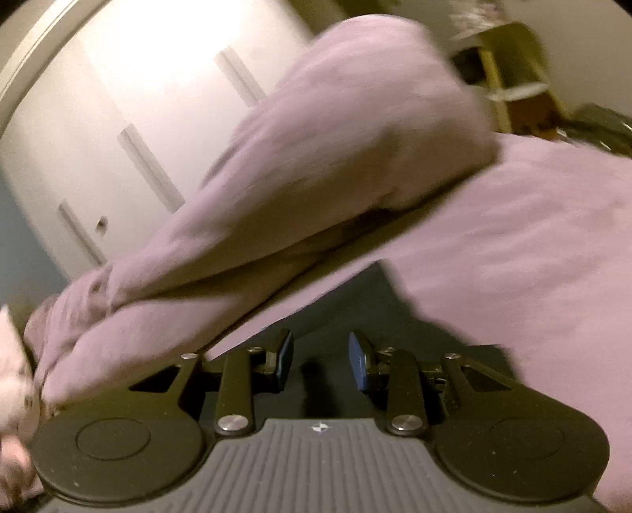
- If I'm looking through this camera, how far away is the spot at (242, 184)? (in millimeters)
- Around 273 millimeters
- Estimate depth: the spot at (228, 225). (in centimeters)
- Around 28.9 centimeters
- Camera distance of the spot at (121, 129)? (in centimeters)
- Around 138.9 centimeters
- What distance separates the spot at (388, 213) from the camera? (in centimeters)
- Around 31.5 centimeters
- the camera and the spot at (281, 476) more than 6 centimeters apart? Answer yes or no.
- No
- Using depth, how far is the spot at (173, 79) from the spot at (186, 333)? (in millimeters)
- Around 1745 millimeters
